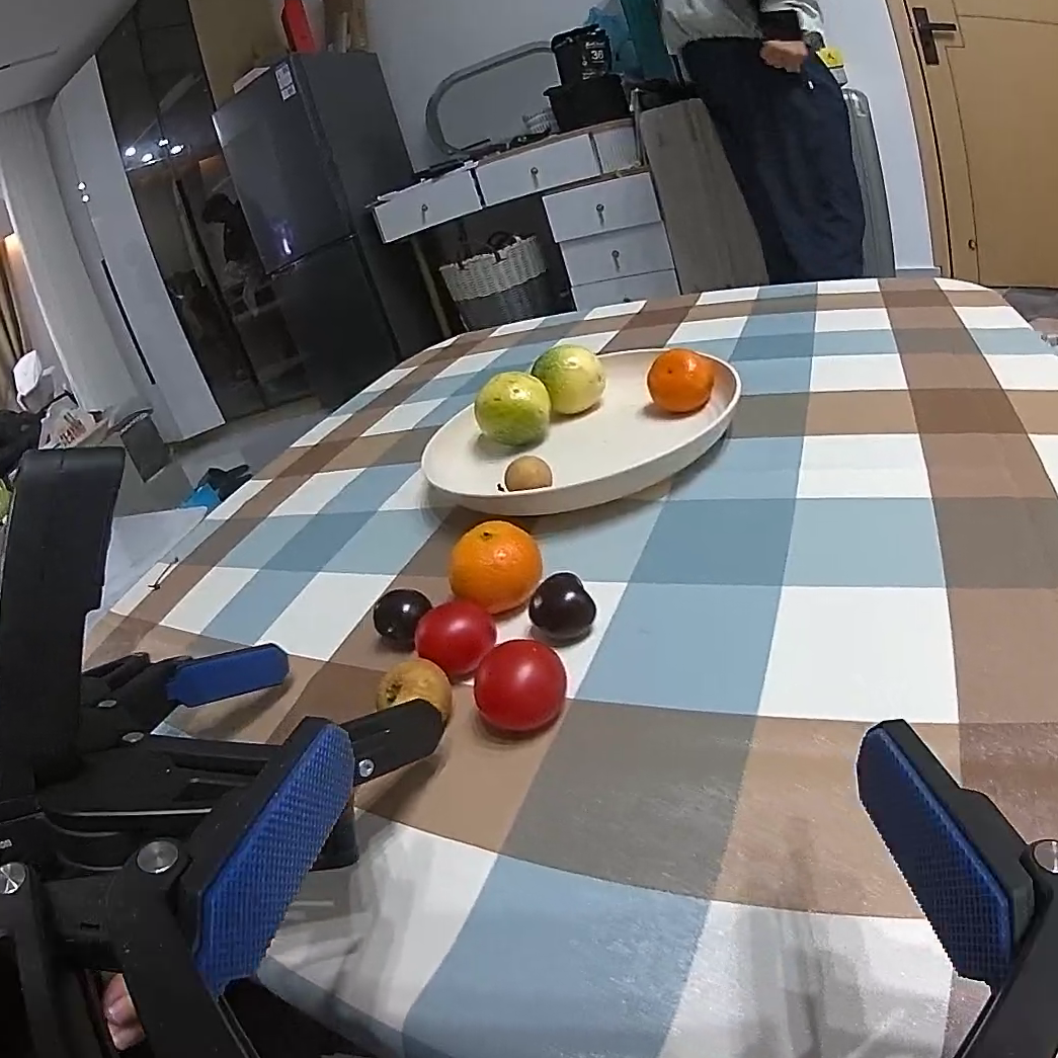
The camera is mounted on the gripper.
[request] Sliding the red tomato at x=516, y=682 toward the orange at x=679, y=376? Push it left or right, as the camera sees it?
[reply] right
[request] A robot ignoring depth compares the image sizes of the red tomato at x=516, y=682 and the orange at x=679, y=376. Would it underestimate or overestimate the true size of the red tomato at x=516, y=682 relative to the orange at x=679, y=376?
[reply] overestimate
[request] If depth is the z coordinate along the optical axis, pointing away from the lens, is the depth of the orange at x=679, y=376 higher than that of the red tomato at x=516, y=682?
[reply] yes
